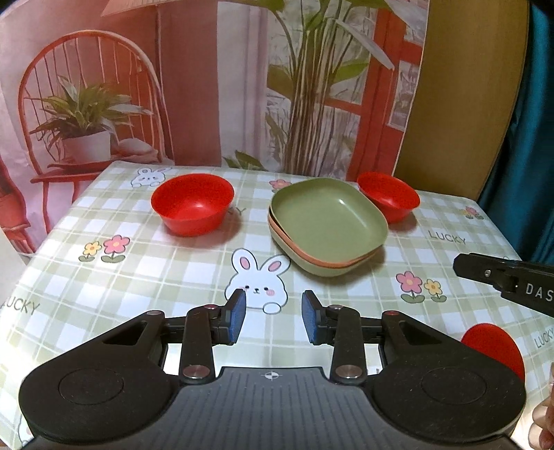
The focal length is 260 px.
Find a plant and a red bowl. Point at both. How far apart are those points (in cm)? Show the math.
Plant: pixel (83, 111), depth ≈ 39.8 cm
Red bowl: pixel (191, 204), depth ≈ 37.3 cm
Gap in the image plane ≈ 35.1 cm
Depth gap = 39.8 − 37.3 = 2.5 cm
Distance = √(gap in the image plane² + depth gap²) = √(35.1² + 2.5²) = 35.2 cm
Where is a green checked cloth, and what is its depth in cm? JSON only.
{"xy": [108, 264], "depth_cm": 27.3}
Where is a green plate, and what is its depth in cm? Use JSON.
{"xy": [325, 216], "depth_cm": 34.7}
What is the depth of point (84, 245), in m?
0.292
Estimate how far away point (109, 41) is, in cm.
30.3
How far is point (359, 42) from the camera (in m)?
0.338
